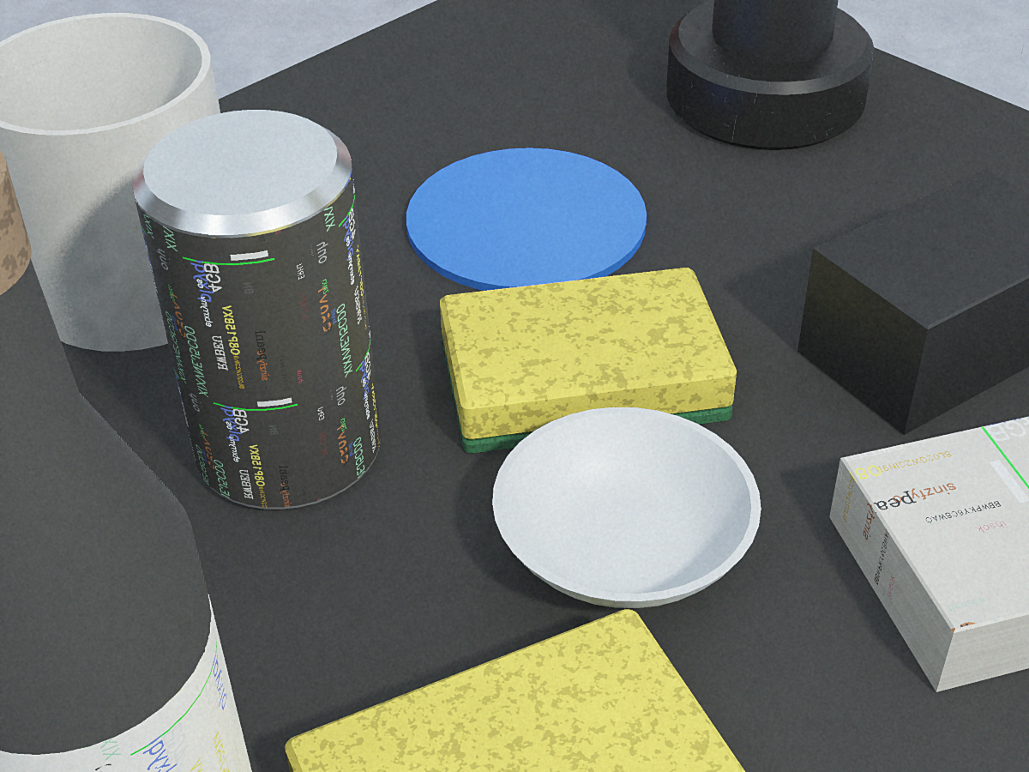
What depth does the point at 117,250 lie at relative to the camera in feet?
1.732

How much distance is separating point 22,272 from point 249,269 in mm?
181

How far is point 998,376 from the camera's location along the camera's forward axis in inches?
20.96

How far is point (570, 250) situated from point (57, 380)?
359 mm

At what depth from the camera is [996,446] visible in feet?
1.541

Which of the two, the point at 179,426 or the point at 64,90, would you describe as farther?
the point at 64,90

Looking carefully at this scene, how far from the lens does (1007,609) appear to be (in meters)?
0.419

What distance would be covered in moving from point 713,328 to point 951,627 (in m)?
0.152

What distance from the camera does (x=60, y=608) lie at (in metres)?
0.269

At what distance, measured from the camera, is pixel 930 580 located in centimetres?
42.8

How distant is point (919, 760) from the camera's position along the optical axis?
0.416 meters

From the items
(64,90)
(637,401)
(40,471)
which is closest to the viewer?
(40,471)

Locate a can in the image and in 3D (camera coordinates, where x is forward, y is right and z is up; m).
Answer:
(263, 304), at (0.431, -0.075, 0.024)

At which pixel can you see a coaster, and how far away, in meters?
(526, 219), 0.613 meters

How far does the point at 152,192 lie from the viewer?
42.3cm

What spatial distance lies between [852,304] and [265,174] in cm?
21.4

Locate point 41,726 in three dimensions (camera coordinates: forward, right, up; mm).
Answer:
(281, -92, -66)

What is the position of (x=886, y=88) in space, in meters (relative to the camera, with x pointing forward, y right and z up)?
(0.696, 0.179, 0.143)

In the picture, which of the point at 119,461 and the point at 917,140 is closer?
the point at 119,461
